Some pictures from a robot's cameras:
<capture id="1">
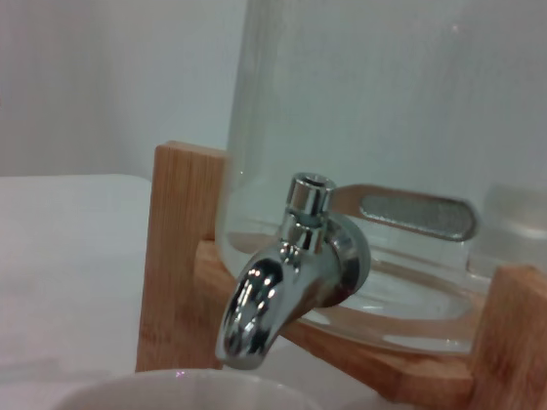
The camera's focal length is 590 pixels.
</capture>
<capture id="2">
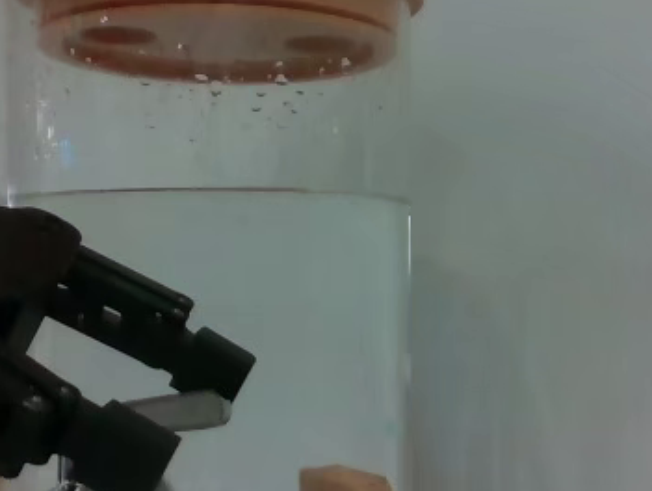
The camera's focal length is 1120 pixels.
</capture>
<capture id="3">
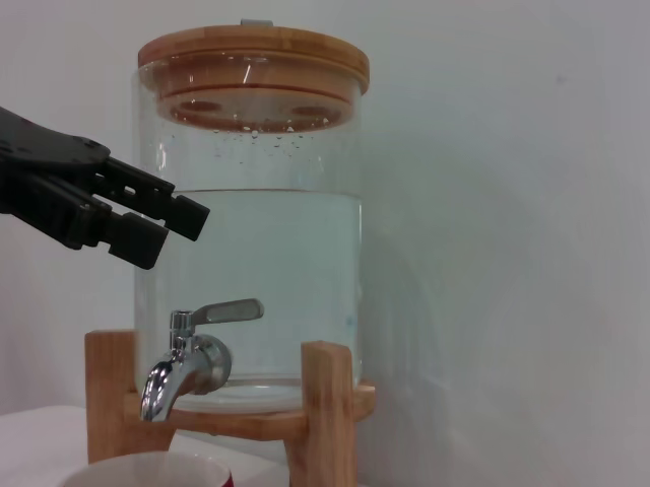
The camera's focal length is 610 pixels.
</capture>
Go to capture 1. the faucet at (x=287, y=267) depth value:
7 in
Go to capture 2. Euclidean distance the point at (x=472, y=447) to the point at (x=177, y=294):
8 in
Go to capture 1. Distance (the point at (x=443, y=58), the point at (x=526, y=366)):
4 in
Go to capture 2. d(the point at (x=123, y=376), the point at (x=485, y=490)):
8 in
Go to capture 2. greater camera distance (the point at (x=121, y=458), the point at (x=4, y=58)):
The point at (x=4, y=58)
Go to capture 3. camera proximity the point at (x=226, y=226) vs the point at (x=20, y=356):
The point at (x=226, y=226)
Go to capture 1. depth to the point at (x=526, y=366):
7 in
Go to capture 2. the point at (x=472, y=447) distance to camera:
20 in
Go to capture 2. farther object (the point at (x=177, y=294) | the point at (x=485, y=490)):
The point at (x=485, y=490)
